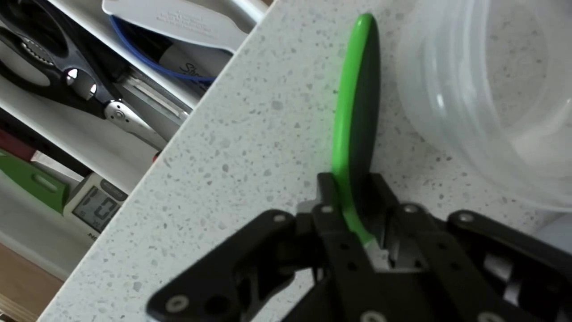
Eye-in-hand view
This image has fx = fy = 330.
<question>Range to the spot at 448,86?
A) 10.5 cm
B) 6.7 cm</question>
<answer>A) 10.5 cm</answer>
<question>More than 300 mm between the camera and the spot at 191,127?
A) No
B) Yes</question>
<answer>A) No</answer>
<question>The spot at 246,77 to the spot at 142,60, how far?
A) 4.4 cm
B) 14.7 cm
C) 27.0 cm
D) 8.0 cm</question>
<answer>B) 14.7 cm</answer>
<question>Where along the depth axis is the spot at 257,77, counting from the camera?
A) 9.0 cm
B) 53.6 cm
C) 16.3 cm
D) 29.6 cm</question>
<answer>C) 16.3 cm</answer>
